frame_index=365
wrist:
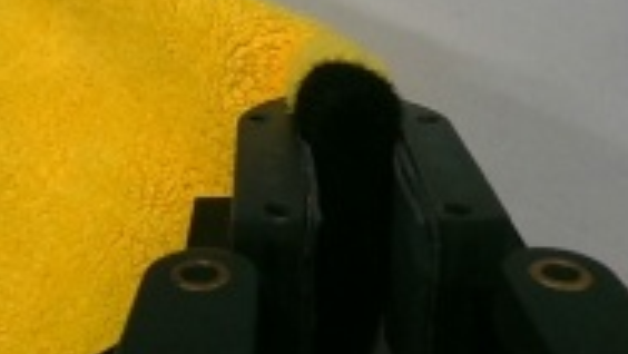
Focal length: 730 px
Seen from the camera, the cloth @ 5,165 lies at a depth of 139 millimetres.
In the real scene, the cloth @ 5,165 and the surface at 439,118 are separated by 86 millimetres, point to point.
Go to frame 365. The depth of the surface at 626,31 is 122 millimetres.
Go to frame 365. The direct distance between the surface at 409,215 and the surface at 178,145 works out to 51 millimetres.
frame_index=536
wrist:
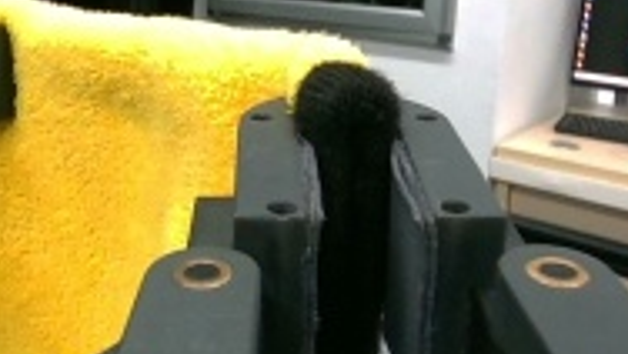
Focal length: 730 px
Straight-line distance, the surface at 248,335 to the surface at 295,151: 34 millimetres.
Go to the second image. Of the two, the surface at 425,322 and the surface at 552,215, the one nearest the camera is the surface at 425,322.
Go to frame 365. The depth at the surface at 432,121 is 104 millimetres.
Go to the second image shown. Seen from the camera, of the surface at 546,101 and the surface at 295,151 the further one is the surface at 546,101.
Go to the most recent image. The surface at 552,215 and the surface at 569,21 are 510 millimetres apart.
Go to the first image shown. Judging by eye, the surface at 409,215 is 83 millimetres from the camera.
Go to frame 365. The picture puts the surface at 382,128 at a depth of 92 millimetres.
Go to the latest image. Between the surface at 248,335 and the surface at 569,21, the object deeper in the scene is the surface at 569,21.
